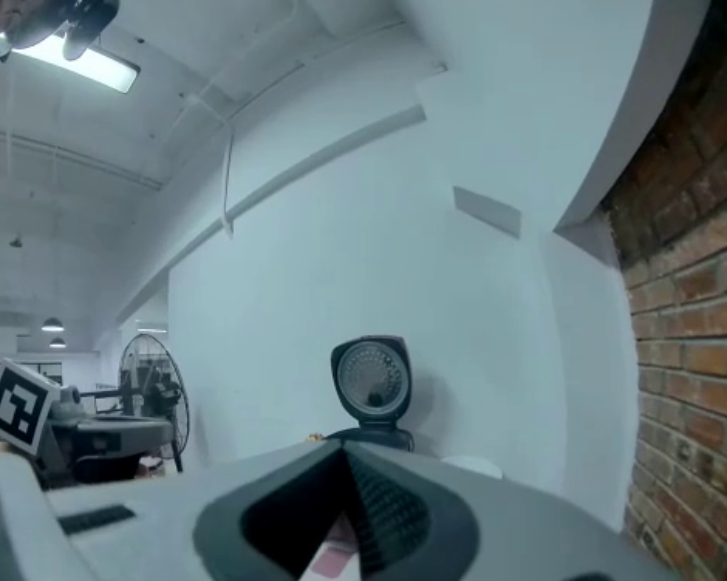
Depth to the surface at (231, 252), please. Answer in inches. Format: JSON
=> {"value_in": 52.3}
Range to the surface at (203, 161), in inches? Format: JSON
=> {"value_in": 66.8}
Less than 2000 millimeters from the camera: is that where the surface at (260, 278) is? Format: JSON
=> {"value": true}
